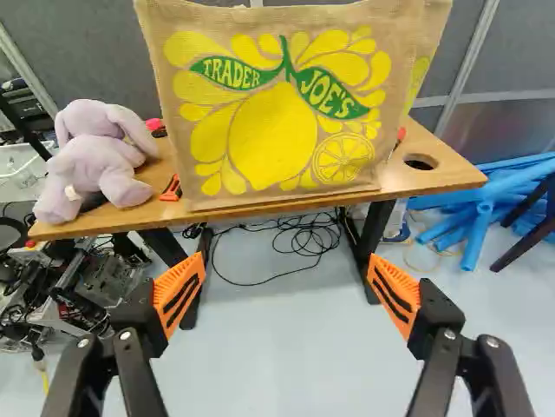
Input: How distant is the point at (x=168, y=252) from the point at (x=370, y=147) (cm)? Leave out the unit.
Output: 77.0
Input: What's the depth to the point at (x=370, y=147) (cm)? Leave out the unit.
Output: 39.9
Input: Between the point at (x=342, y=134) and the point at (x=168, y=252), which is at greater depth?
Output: point at (x=168, y=252)
